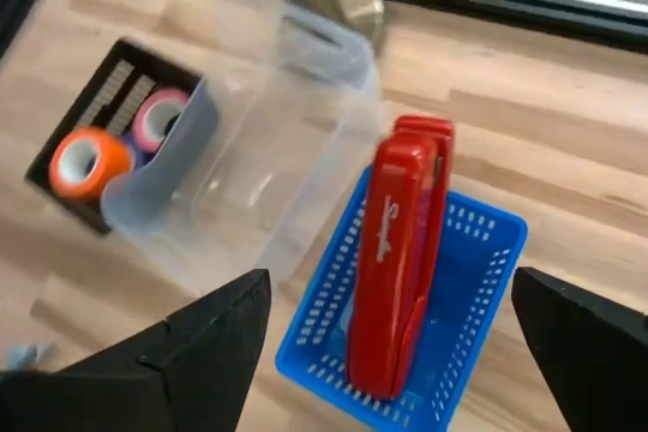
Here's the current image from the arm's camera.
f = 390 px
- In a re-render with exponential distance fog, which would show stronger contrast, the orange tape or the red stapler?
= the red stapler
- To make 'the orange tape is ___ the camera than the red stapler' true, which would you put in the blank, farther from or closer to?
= farther from
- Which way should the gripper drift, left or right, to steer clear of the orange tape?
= right
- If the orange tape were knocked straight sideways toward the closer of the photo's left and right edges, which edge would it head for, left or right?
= left
